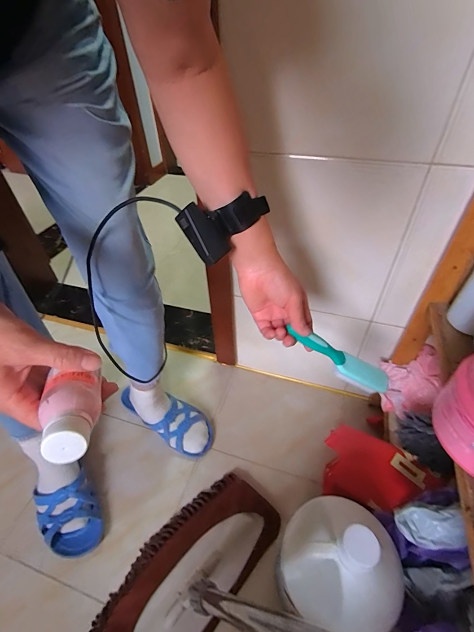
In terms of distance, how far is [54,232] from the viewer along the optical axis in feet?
4.759

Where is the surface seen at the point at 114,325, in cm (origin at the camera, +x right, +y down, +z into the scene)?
(-21.6, 1.6, 54.3)

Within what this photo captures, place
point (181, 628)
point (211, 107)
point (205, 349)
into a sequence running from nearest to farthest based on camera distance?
1. point (211, 107)
2. point (181, 628)
3. point (205, 349)

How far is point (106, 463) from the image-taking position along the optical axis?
0.685m

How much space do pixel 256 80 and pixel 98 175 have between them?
248 millimetres

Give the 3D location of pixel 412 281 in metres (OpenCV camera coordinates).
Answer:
(0.297, -0.059, 0.519)

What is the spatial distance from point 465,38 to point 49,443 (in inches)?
21.78

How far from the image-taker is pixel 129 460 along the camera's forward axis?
694mm

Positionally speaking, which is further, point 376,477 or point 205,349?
point 205,349

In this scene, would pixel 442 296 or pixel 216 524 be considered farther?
pixel 216 524

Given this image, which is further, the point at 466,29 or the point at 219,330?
the point at 219,330

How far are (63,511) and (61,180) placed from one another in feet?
1.958

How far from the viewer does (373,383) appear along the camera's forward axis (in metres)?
0.448

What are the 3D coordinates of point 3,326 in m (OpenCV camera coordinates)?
(-0.183, 0.008, 0.241)

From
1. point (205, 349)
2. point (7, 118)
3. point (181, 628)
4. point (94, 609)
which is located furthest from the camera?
point (205, 349)

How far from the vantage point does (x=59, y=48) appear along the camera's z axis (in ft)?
1.150

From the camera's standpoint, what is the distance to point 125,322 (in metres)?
0.538

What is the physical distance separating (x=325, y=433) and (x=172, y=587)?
16.38 inches

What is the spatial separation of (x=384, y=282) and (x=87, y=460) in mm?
710

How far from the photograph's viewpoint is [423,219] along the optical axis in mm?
456

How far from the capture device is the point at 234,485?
2.052 feet

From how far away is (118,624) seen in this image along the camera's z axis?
488 mm

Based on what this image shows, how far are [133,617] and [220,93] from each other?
745mm
